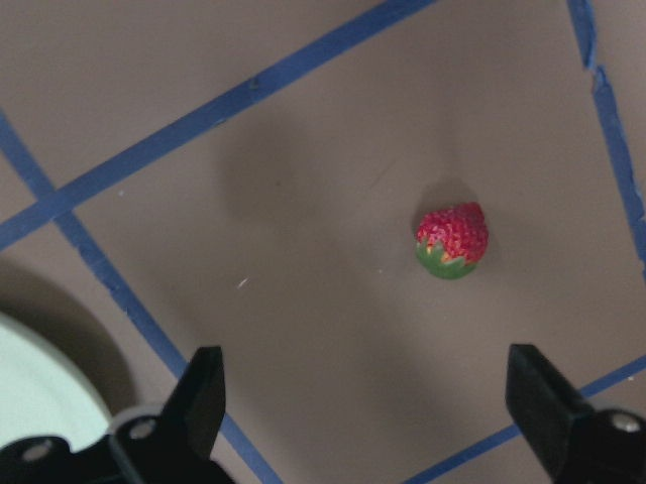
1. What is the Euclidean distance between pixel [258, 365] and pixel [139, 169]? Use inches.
Best guess: 4 in.
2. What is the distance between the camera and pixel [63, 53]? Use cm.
Roughly 18 cm.
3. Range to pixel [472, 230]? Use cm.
20 cm or so.
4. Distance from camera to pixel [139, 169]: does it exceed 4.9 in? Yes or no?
yes
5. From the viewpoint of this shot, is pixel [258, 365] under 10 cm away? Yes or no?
no
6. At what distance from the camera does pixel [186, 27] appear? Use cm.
Close to 19 cm.
